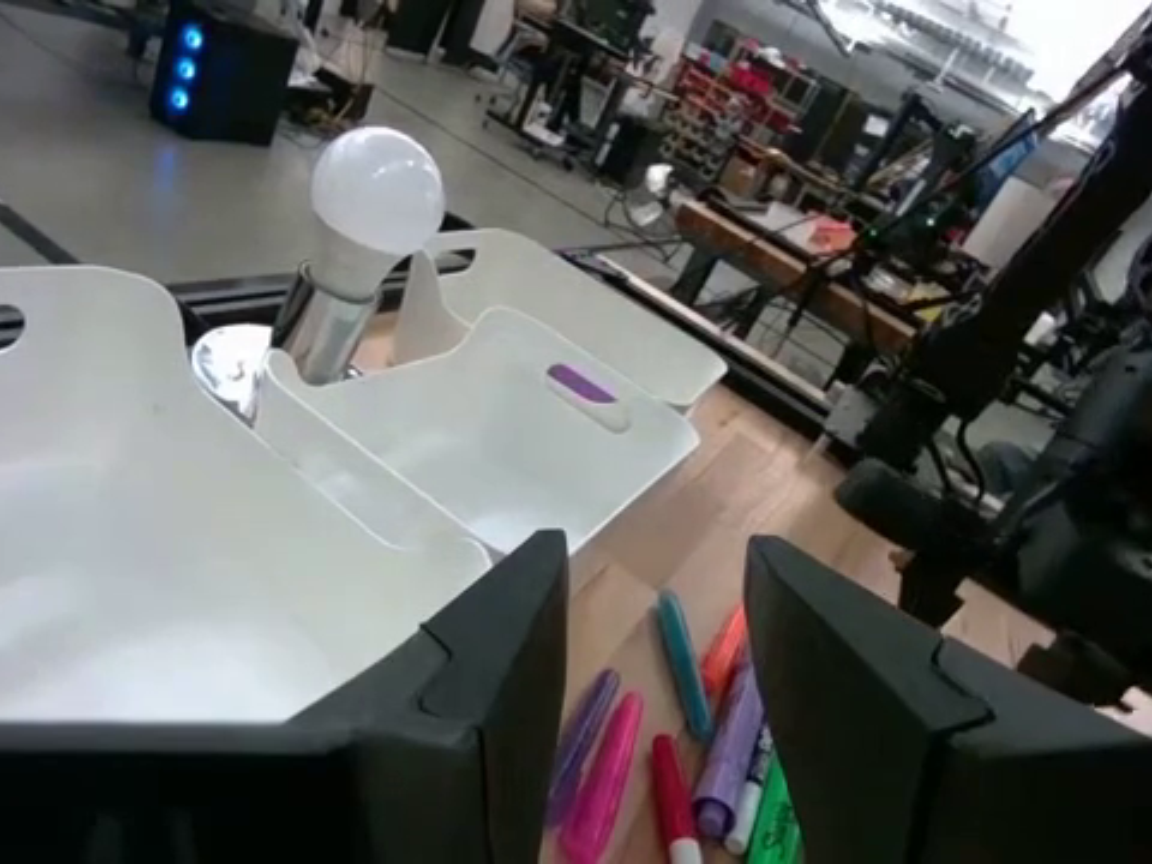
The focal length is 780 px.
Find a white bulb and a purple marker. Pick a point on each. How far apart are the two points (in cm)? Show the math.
White bulb: at (380, 195), depth ≈ 33.0 cm
Purple marker: at (582, 728), depth ≈ 31.0 cm
Offset in the image plane ≈ 23.5 cm
Depth offset = 33.0 − 31.0 = 2.0 cm
Total distance = √(offset in the image plane² + depth offset²) = √(23.5² + 2.0²) = 23.6 cm
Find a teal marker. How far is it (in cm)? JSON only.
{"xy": [673, 615], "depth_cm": 39.6}
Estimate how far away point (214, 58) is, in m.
2.87
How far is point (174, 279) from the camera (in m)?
2.08
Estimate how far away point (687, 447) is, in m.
0.40
